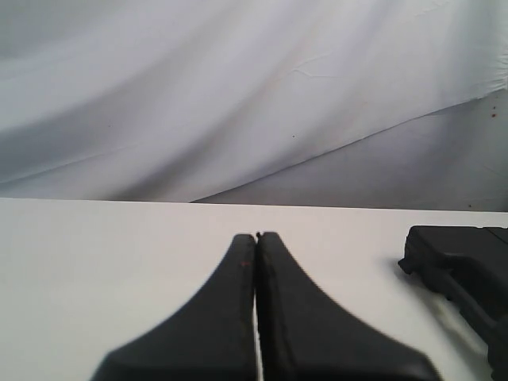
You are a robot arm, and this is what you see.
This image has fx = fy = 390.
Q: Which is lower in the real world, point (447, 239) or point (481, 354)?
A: Point (481, 354)
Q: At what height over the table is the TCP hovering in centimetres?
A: 22.7cm
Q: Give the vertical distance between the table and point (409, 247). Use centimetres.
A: 3.5cm
